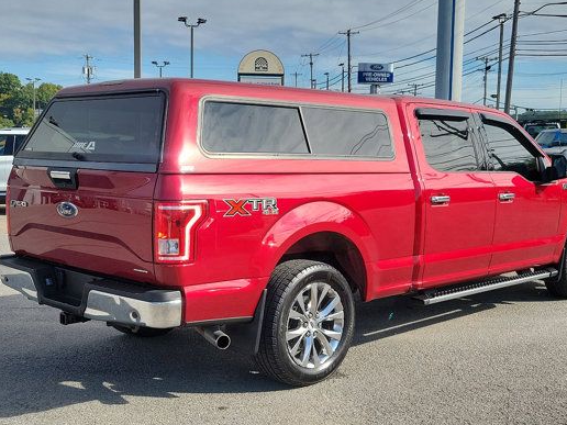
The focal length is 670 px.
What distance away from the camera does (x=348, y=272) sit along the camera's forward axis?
4.96 m

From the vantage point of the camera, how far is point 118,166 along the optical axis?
4.07 meters

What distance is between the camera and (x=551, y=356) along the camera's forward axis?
5135 millimetres

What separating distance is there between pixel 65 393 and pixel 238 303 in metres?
1.32

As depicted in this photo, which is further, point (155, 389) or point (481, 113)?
point (481, 113)

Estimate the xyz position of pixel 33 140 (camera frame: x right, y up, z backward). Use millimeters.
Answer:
(-1832, 531, -4983)

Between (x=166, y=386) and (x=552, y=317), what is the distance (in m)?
3.78

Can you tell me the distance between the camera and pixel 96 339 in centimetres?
554

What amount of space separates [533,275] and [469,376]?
2100 millimetres

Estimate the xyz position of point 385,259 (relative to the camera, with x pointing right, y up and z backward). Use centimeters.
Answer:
(75, -35, -496)

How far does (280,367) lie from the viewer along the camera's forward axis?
13.9 ft

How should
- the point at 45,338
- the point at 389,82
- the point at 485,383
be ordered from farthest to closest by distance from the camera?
the point at 389,82
the point at 45,338
the point at 485,383

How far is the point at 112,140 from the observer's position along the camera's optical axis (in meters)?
4.33

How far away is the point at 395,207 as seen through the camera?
195 inches

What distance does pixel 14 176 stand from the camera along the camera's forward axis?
4883 millimetres

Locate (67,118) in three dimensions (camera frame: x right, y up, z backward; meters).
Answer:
(-1.54, 0.67, -4.85)

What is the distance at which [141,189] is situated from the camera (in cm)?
389

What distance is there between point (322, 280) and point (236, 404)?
0.98 m

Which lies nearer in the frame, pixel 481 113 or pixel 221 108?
pixel 221 108

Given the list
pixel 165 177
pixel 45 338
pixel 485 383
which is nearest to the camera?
pixel 165 177

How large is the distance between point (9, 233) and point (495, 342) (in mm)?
3923

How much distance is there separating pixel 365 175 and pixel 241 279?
1314 millimetres

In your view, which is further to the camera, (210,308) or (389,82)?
(389,82)
